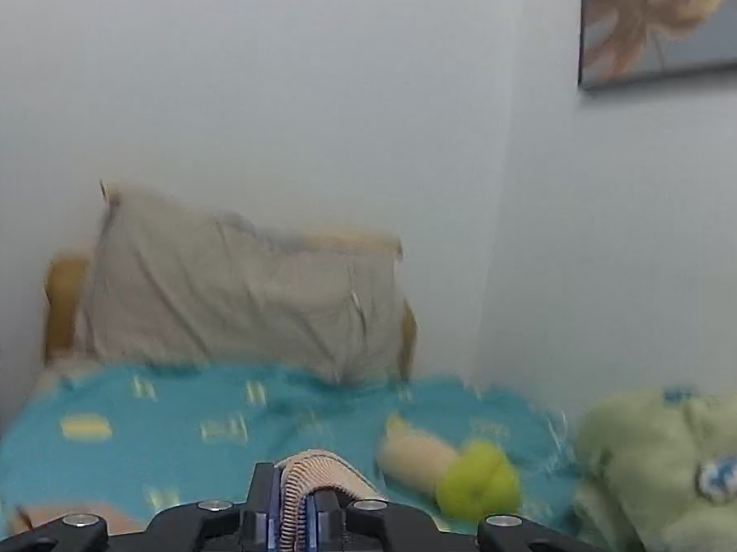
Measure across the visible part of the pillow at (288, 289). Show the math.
Real size ≈ 68.8 cm
Edges: (88, 273), (402, 299)
Apparent size = √((402 - 88)² + (299 - 273)²) = 315 px
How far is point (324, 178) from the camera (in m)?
1.459
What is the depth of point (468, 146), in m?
1.546
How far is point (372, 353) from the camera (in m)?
1.318
